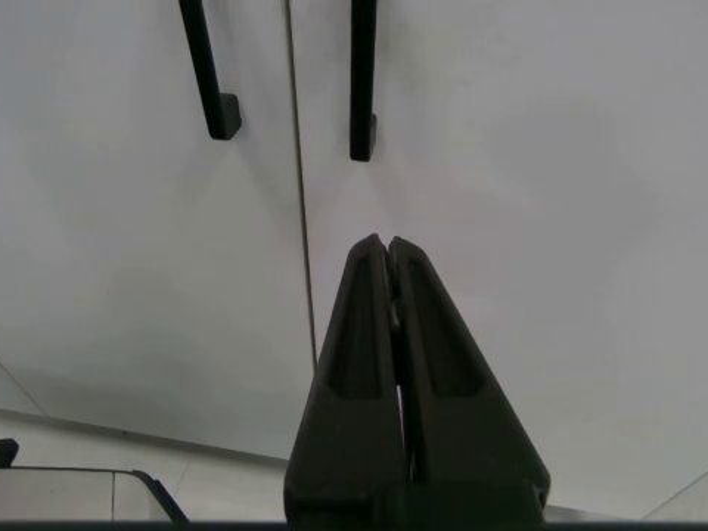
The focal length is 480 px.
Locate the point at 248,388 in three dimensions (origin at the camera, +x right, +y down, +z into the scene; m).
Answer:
(-0.111, 0.130, 0.504)

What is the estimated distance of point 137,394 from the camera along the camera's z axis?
568mm

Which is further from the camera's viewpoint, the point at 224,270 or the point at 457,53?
the point at 224,270

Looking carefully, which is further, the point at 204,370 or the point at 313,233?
the point at 204,370

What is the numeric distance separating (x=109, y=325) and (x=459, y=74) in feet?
1.287

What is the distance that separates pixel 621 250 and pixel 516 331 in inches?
3.86

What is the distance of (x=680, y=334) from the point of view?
316 millimetres

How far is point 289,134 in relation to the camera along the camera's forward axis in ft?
0.834

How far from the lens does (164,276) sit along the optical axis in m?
0.373

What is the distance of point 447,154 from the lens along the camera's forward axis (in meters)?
0.238

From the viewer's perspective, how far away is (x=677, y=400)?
37.5cm

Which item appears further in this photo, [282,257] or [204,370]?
[204,370]

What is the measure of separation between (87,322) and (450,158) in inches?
15.06

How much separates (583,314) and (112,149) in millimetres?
314

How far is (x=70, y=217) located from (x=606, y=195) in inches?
13.55

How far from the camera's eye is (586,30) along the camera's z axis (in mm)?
186

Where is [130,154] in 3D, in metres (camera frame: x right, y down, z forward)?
(-0.132, -0.066, 0.281)

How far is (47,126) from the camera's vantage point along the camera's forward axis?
0.275 metres

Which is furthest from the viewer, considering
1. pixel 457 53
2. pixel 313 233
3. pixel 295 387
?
pixel 295 387

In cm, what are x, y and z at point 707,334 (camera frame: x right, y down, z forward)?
(23.3, 4.5, 31.1)

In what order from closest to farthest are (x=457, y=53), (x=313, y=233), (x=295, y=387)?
(x=457, y=53) → (x=313, y=233) → (x=295, y=387)

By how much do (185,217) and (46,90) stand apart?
103 millimetres

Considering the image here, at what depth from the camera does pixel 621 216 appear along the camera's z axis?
25.1 centimetres
